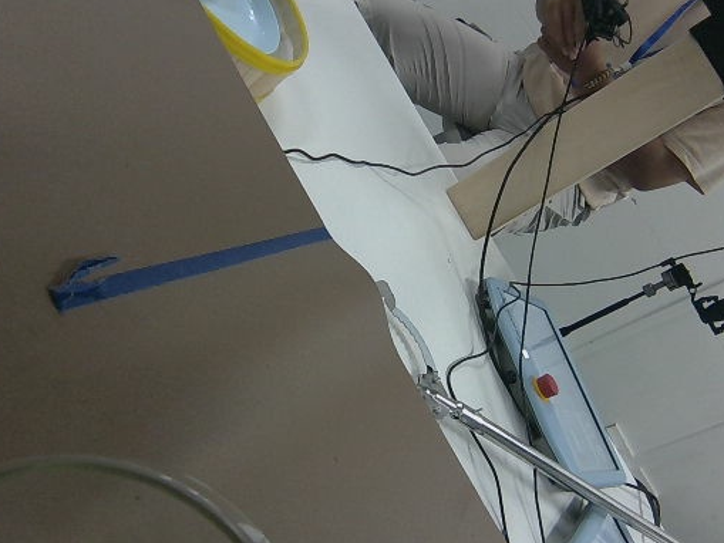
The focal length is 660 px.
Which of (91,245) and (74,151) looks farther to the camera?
(74,151)

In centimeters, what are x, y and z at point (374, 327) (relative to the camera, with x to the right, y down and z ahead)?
(0.8, 3.7, 43.3)

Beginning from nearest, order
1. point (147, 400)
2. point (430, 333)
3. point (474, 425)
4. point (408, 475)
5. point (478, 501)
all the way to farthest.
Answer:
point (147, 400) → point (408, 475) → point (478, 501) → point (474, 425) → point (430, 333)

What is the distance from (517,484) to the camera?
2.321ft

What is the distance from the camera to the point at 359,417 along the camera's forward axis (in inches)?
14.54

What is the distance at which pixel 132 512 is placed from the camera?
0.246 m

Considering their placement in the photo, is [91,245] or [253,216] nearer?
[91,245]

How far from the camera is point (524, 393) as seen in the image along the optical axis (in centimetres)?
79.4

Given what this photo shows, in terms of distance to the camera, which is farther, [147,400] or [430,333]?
[430,333]

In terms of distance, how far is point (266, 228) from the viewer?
16.19 inches

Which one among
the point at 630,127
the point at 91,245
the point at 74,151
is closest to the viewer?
the point at 91,245

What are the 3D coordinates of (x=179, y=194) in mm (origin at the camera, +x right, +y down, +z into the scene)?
(-102, -43, 371)

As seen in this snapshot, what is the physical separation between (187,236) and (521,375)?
546 millimetres

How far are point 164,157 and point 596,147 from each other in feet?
2.078

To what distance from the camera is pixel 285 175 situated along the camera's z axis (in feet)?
1.520

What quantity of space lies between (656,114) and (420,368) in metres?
0.460

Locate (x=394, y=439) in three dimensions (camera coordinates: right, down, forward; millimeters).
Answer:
(19, 97, 380)

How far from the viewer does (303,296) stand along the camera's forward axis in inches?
15.69

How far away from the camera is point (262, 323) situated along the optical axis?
0.358 m

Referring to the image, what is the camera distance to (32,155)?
0.312m

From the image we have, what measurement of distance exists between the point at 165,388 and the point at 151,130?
0.554ft

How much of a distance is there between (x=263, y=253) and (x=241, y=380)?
96mm

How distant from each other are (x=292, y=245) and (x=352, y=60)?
618mm
